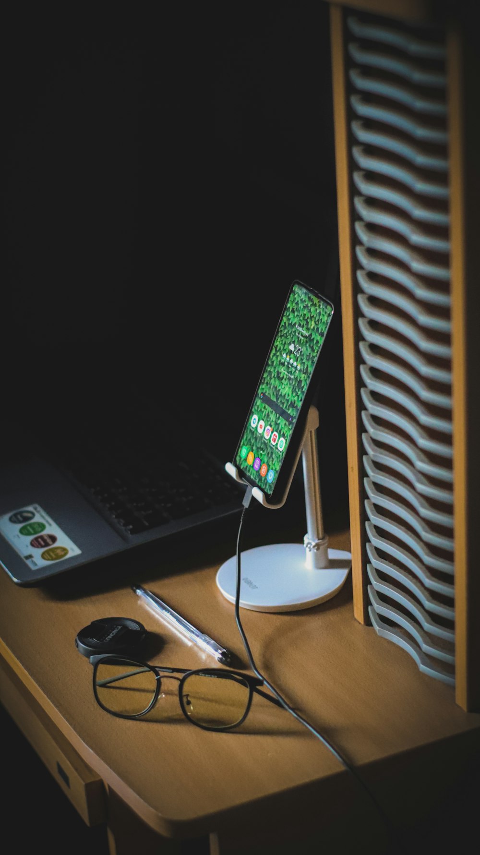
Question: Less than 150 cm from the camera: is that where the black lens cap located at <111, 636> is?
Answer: yes

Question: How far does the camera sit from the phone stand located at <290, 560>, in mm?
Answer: roughly 1107 mm

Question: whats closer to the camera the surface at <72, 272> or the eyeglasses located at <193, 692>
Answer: the eyeglasses located at <193, 692>

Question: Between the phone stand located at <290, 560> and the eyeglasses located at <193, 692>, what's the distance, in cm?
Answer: roughly 16 cm

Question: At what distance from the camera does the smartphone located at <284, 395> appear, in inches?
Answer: roughly 41 in

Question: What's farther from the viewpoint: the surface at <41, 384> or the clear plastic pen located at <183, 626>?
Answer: the surface at <41, 384>

